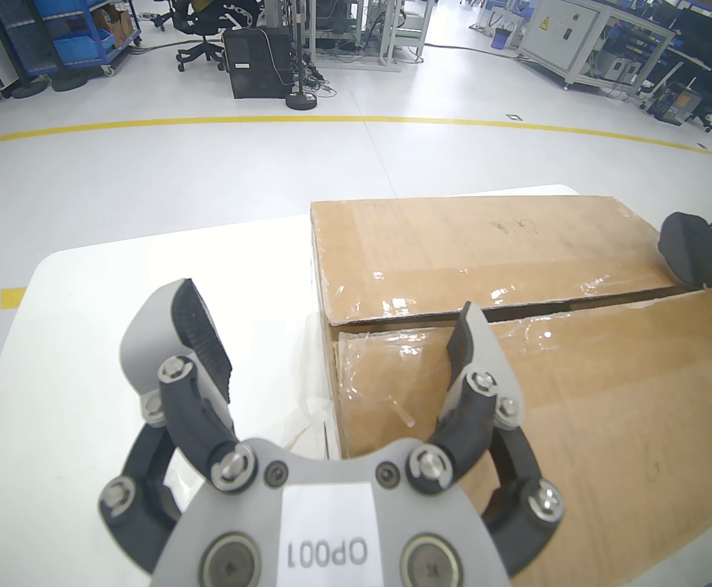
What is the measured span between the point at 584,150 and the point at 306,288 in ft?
9.685

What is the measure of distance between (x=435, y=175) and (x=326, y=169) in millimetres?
701

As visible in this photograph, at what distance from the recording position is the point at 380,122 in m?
2.062

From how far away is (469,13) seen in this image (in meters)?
4.710

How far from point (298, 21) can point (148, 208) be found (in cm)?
170.0

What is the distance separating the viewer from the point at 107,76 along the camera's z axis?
2330 millimetres

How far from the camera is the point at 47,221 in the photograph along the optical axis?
4.112ft

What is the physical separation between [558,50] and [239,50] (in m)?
3.821

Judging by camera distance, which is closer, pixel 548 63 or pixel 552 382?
pixel 552 382

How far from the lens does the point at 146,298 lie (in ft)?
1.125

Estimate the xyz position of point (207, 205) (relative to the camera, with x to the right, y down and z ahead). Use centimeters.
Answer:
(-69.4, -44.2, 139.2)

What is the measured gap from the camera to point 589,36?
8.383 feet

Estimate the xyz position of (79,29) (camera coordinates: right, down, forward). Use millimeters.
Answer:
(-2328, -2334, 2000)

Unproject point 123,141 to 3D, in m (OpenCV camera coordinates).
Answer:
(-1.449, -0.999, 1.699)

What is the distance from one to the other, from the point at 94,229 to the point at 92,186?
0.397 metres

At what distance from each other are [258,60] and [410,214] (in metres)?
2.543

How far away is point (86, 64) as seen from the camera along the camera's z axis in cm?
211.8

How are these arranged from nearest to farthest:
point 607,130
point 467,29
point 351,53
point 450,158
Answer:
point 450,158
point 607,130
point 351,53
point 467,29

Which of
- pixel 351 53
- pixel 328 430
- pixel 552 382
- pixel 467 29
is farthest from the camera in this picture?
pixel 467 29

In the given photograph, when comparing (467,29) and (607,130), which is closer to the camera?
(607,130)

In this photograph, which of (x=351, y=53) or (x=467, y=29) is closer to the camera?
(x=351, y=53)

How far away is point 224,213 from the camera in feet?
4.490

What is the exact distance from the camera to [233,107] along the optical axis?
2.047 m
